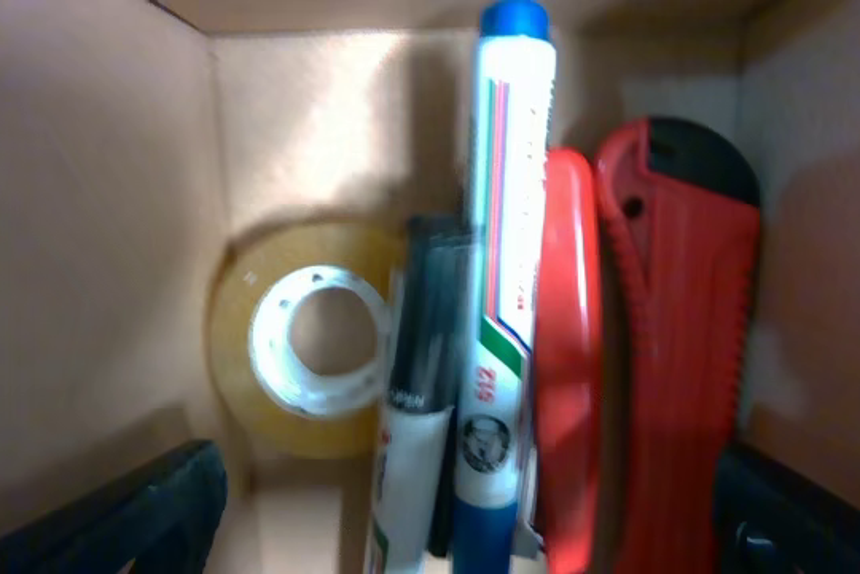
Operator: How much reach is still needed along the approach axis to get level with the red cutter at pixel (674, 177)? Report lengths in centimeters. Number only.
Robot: 4.4
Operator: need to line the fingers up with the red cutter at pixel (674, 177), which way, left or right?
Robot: right
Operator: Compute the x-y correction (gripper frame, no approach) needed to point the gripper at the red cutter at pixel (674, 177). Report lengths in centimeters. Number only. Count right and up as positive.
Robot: 4.9, 4.3
